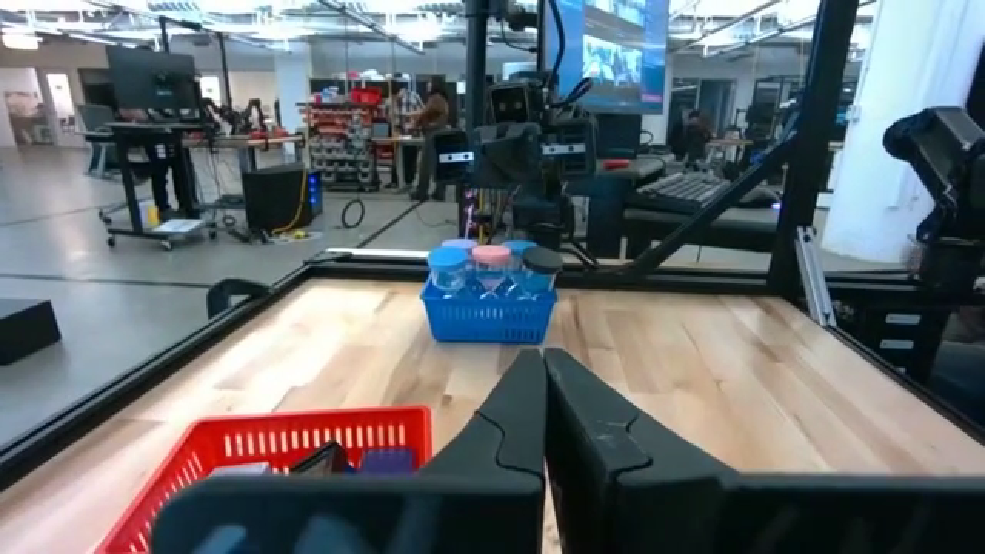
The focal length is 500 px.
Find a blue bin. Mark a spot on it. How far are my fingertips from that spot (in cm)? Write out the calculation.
Where the fingertips would meet: at (543, 368), depth ≈ 11.0 cm
Blue bin: at (488, 297), depth ≈ 54.6 cm
Forward = object depth − fingertip depth = 54.6 − 11.0 = 43.6 cm
Right of the fingertips ≈ -1.9 cm
Down from the fingertips ≈ -0.1 cm
Distance = √(forward² + right² + down²) = √(43.6² + (-1.9)² + (-0.1)²) = 43.6 cm
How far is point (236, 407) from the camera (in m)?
0.436
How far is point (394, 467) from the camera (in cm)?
31.5
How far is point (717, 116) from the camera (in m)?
4.505
